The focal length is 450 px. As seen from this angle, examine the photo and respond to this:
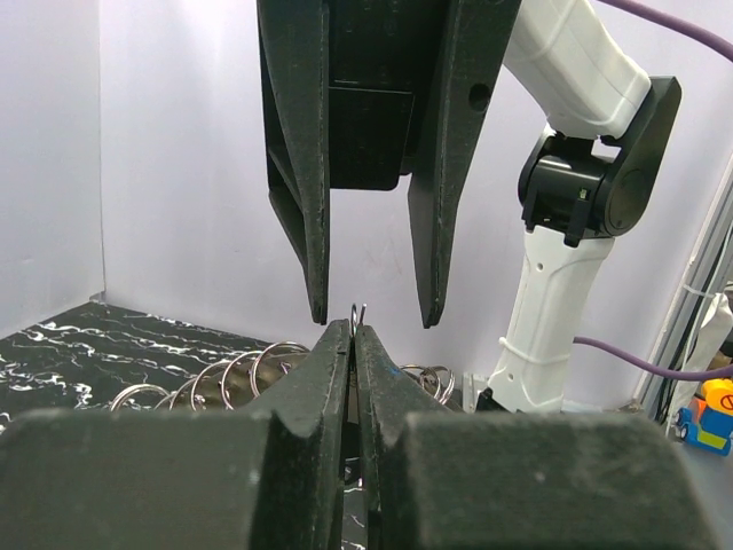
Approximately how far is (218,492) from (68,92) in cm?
92.3

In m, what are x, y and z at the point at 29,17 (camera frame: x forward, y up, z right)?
(0.664, 0.390, -0.491)

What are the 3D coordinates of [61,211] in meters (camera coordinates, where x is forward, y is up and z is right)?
(0.788, 0.119, -0.527)

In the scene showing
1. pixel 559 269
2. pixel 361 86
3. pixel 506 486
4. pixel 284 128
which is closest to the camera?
pixel 506 486

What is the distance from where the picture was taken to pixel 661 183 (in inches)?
25.66

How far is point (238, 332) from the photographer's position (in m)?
0.883

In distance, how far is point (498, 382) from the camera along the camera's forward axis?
471 mm

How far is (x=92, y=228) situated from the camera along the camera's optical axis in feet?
2.833

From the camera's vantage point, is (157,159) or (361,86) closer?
(361,86)

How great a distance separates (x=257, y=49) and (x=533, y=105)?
0.443m

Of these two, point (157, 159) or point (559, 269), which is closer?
point (559, 269)

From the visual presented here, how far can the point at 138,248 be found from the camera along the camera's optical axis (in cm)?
88.3

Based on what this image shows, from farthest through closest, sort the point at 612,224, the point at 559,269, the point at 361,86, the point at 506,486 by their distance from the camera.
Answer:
the point at 559,269, the point at 612,224, the point at 361,86, the point at 506,486

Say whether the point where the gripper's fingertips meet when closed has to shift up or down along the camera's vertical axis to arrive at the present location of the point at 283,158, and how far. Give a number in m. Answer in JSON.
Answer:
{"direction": "up", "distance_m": 0.067}

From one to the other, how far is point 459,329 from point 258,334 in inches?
15.06

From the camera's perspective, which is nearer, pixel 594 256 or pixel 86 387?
pixel 594 256

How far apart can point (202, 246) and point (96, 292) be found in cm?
26.4

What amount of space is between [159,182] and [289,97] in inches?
30.53

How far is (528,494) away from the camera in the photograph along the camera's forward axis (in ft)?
0.099

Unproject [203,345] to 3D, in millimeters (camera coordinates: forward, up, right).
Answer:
(785, -117, -271)

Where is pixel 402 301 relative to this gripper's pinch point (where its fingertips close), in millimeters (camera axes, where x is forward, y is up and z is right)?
(645, -23, 80)

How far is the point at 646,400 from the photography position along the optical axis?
0.729m

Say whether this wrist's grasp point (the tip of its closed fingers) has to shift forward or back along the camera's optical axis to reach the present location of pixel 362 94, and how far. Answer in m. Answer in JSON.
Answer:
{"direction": "forward", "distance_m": 0.029}

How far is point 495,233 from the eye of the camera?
0.723m

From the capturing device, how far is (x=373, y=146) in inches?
7.74

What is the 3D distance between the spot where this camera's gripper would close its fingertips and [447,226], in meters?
0.050

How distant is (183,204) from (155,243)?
106 mm
